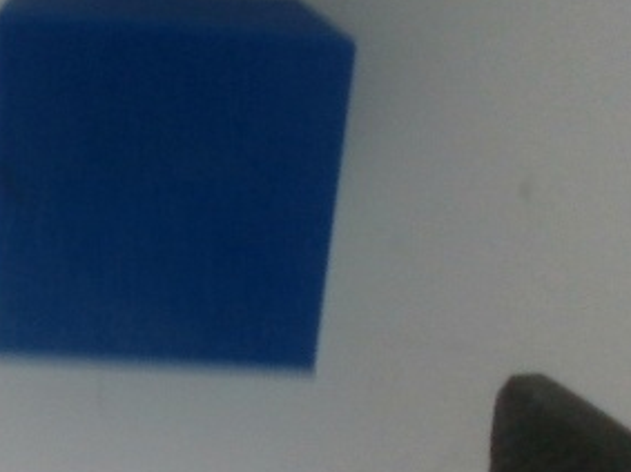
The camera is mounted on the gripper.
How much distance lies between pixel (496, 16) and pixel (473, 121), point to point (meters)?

0.020 m.

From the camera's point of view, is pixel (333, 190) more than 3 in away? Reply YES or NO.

YES.

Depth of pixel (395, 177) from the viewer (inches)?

7.8 in.

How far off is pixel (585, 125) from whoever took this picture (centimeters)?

20.0 cm.

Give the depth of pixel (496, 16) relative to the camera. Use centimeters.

19.1 cm.

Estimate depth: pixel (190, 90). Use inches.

5.3 in.

